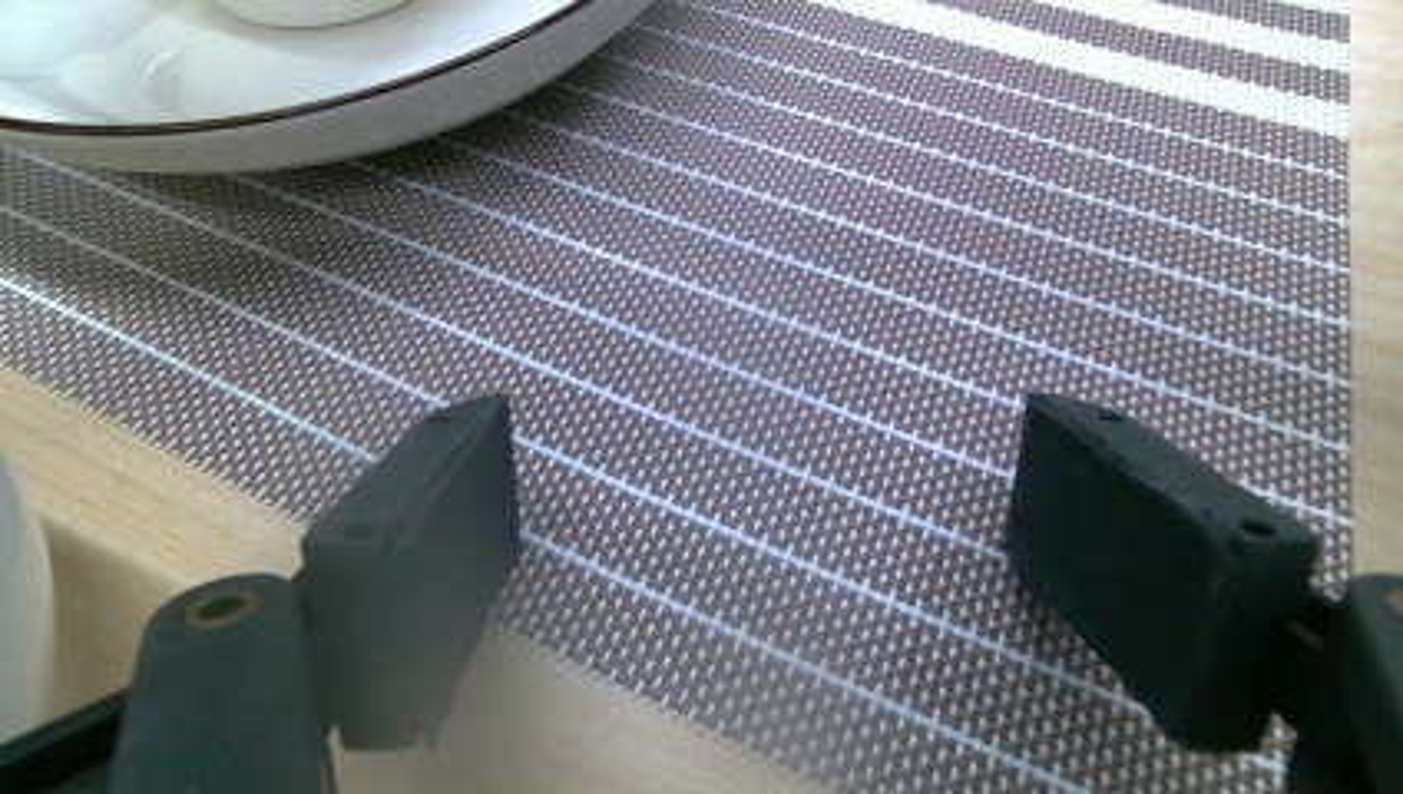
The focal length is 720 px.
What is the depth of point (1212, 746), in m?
0.066
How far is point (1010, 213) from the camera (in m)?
0.136
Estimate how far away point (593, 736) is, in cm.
9.2
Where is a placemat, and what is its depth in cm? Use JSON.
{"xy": [848, 220], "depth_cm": 13.6}
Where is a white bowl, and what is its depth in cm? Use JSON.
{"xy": [147, 84], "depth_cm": 14.6}
